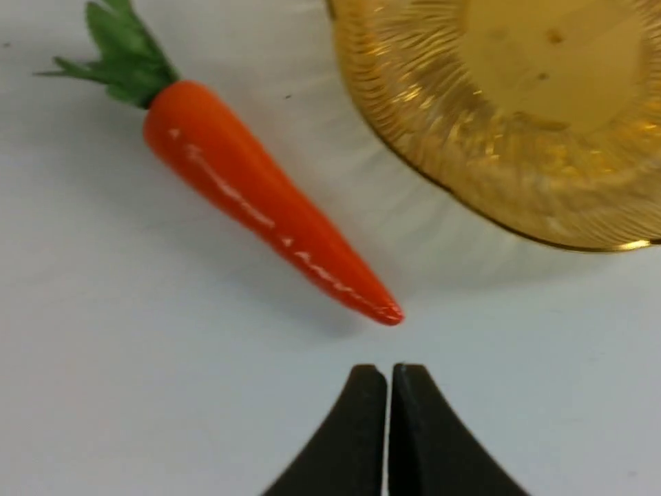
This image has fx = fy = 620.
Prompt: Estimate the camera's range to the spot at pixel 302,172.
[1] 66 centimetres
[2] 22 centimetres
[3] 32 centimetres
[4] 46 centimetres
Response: 3

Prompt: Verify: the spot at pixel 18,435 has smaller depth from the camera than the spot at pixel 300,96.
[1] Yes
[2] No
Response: 1

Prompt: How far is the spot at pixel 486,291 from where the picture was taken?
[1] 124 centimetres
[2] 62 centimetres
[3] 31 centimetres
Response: 3

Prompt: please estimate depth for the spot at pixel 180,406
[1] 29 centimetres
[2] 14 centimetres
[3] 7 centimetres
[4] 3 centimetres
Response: 1

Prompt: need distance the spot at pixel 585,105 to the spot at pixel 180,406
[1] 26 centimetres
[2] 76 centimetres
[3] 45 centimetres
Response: 1

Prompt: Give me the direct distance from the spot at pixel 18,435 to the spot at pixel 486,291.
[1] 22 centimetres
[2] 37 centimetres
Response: 1

